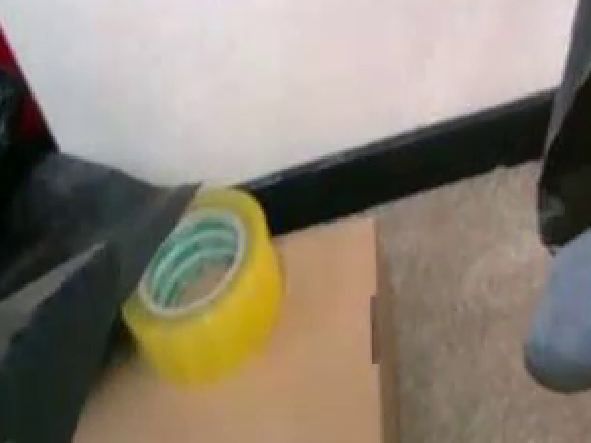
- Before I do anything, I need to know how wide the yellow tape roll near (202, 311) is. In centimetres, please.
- 10.1 cm, roughly.
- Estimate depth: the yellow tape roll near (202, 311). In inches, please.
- I'd say 18.2 in.
